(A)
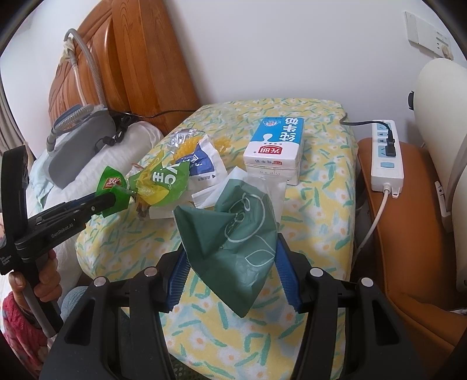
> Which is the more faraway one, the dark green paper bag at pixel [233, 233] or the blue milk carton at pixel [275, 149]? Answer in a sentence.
The blue milk carton sits farther back.
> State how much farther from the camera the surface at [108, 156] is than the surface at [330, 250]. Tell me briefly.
Roughly 195 mm farther from the camera.
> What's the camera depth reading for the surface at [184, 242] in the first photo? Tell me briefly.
100 mm or so.
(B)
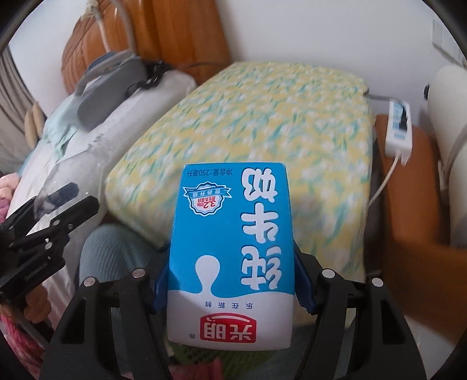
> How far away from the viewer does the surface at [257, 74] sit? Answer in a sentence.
It's roughly 359 mm from the lens.
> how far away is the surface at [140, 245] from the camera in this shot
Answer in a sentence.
The depth is 313 mm.
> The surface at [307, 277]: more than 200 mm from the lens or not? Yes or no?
no
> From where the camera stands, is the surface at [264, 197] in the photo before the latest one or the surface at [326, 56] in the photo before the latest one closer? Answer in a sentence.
The surface at [264, 197] in the photo before the latest one is closer to the camera.
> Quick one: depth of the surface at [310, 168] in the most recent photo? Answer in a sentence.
I'd say 200 mm.
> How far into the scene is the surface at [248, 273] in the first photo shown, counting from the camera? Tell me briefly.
Roughly 103 mm.
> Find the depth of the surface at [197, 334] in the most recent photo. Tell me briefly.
63 mm from the camera.
